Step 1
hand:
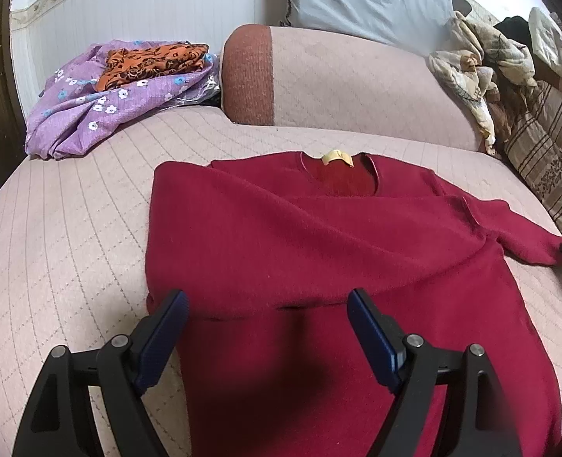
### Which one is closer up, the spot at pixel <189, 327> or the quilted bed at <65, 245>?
the spot at pixel <189, 327>

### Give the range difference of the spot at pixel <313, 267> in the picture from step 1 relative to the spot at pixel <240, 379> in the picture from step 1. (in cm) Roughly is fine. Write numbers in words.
four centimetres

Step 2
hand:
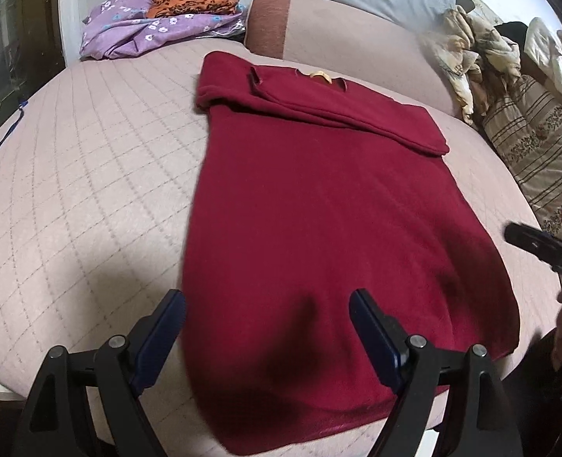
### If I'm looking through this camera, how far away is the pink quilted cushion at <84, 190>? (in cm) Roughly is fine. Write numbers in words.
sixteen centimetres

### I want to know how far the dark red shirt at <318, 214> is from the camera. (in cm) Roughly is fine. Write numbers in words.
nineteen centimetres

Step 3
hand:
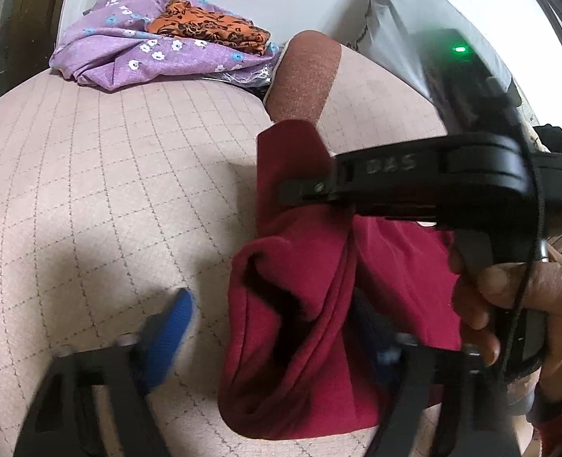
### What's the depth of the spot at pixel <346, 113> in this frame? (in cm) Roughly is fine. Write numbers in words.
forty-one centimetres

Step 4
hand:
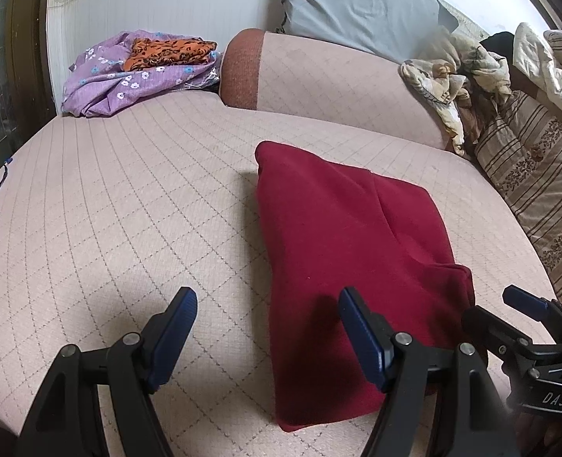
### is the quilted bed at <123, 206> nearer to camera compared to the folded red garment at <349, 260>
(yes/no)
no

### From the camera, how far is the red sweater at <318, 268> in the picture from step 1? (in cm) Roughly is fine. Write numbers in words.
sixteen centimetres

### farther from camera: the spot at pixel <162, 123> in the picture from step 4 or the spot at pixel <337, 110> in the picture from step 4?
the spot at pixel <337, 110> in the picture from step 4

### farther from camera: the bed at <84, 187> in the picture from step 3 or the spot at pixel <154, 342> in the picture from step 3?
the bed at <84, 187> in the picture from step 3

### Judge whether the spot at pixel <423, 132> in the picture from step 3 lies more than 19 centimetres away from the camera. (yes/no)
yes

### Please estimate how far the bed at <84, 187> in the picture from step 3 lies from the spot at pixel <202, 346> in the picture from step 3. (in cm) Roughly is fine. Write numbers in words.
sixteen centimetres

